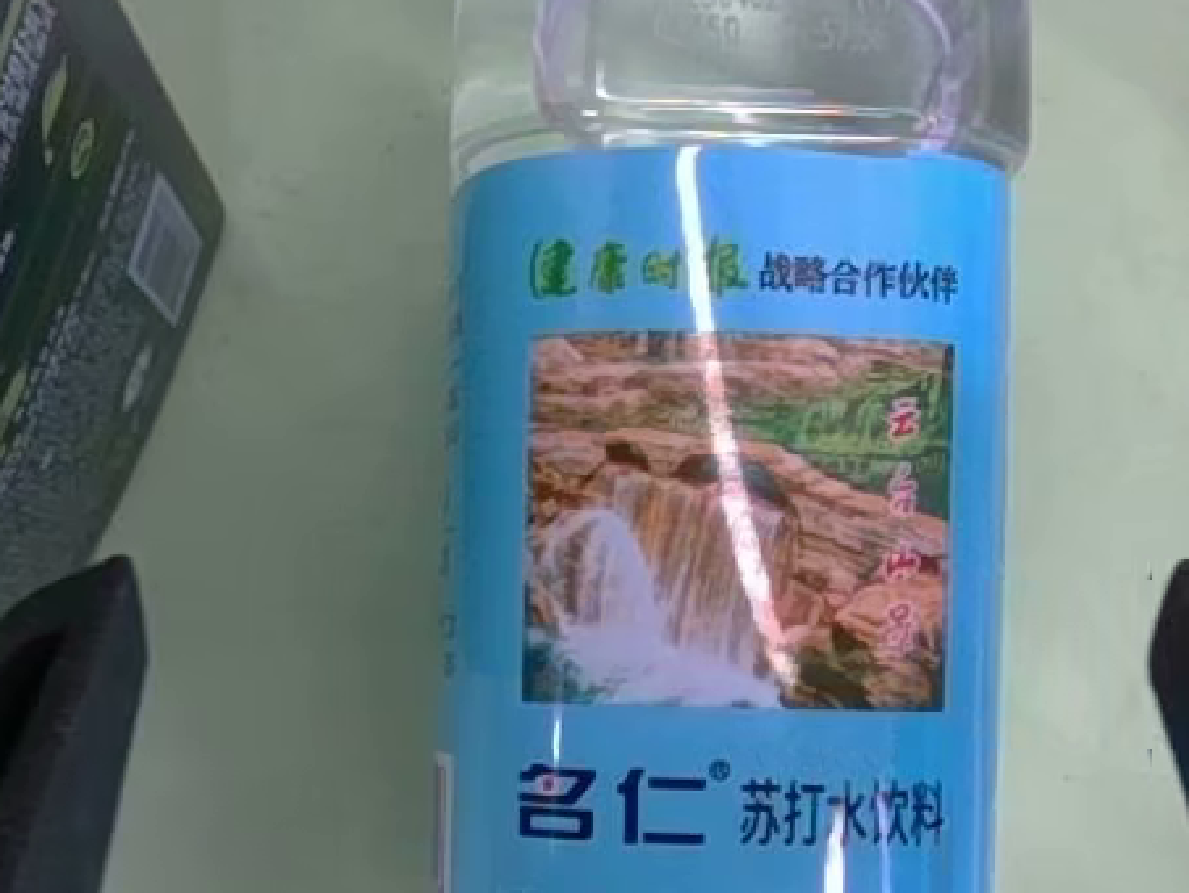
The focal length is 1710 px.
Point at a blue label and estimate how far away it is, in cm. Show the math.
Pixel: (730, 300)
Edges: (447, 580), (998, 597)
Size in pixels = √((998 - 447)² + (597 - 580)²) = 551 px
Real size ≈ 5.4 cm
Depth = focal length × real size / size in pixels = 1710 × 5.4 / 551 = 16.8 cm
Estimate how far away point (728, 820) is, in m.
0.16
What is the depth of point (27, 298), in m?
0.14
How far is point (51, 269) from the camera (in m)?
0.15
